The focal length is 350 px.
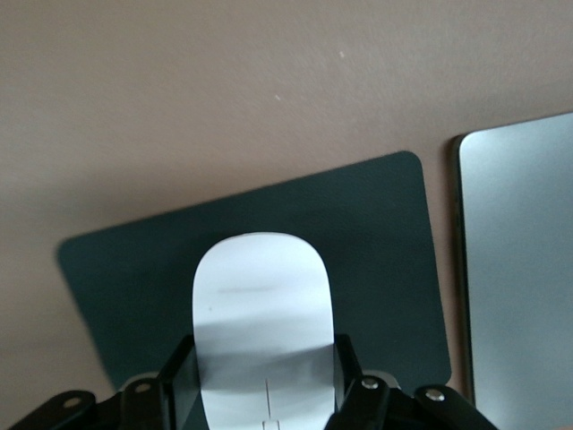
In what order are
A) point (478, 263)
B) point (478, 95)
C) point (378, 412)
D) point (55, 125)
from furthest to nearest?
point (478, 263) → point (478, 95) → point (55, 125) → point (378, 412)

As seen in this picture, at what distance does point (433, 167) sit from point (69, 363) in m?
0.24

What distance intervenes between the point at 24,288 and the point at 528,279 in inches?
11.71

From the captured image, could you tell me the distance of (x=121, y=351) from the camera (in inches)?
7.92

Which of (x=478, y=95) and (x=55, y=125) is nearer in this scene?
(x=55, y=125)

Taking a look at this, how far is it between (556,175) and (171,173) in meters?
0.22

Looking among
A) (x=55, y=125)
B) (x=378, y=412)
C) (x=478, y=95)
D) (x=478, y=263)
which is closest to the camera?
(x=378, y=412)

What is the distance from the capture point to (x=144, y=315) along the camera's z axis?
19.8 cm

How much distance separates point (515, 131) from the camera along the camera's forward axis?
0.20 metres

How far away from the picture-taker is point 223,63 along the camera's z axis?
173 mm

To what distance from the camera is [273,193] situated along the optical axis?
190 millimetres

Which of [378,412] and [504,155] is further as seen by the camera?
[504,155]

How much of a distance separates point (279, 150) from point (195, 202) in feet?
0.17

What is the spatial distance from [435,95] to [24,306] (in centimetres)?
25.4

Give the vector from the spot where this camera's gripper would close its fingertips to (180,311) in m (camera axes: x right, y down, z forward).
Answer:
(-0.053, -0.009, 0.035)

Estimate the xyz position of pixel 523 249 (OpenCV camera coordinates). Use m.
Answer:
(0.145, 0.019, 0.213)

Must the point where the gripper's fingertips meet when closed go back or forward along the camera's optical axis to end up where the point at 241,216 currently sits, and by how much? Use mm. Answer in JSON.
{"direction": "forward", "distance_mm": 27}

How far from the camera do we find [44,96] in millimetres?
167

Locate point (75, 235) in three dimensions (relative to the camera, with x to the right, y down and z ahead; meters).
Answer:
(-0.114, 0.009, 0.184)

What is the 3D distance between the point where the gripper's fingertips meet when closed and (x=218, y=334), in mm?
30

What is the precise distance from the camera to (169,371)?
12.5cm

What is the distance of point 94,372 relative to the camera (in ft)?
0.66

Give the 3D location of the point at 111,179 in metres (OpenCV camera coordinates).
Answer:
(-0.092, -0.020, 0.179)

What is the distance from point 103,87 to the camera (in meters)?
0.17

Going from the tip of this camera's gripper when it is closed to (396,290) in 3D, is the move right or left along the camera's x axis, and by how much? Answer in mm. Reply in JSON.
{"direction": "right", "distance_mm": 76}

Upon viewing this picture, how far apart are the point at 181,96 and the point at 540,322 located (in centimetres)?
26.1

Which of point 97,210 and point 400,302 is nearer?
point 97,210
